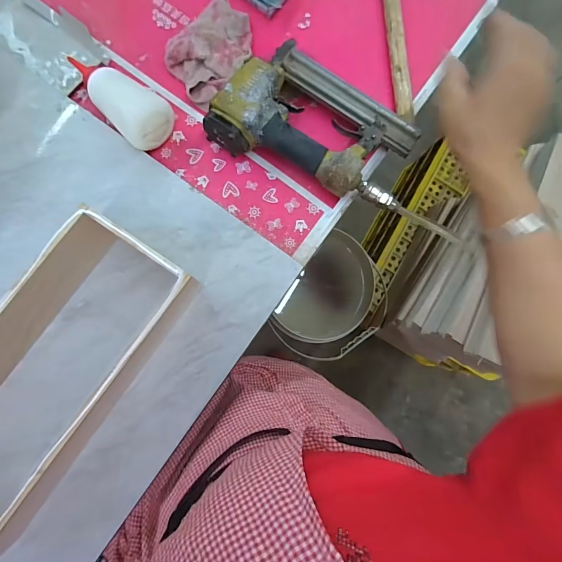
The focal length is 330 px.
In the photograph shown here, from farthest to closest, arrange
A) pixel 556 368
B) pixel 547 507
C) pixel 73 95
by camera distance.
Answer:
pixel 73 95, pixel 556 368, pixel 547 507

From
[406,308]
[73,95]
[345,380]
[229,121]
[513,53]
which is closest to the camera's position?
[513,53]

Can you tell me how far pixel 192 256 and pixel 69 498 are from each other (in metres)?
0.303

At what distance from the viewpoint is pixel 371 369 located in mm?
1083

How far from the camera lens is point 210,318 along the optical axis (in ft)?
1.315

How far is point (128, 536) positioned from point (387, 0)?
2.543 ft

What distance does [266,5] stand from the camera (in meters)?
0.459

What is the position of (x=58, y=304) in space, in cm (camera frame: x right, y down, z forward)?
(-25.4, 2.7, 37.9)

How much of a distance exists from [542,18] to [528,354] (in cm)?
173.2

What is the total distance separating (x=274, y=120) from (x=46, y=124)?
0.290 metres

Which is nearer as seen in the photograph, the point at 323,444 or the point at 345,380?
the point at 323,444

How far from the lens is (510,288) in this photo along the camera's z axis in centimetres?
30.8

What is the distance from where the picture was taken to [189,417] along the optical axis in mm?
390

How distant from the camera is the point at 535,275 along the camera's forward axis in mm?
292

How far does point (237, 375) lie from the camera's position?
0.482 m

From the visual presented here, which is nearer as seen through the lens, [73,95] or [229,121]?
[229,121]

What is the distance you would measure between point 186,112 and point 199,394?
36.2cm

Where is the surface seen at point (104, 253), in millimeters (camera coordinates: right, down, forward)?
(-213, -34, 401)

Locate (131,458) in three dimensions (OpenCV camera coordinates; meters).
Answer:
(-0.171, 0.203, 0.380)

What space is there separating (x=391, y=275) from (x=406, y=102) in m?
0.453

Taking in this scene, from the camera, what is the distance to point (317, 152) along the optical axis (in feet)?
1.321

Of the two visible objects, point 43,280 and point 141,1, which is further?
point 141,1

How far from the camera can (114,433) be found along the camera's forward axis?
0.380m
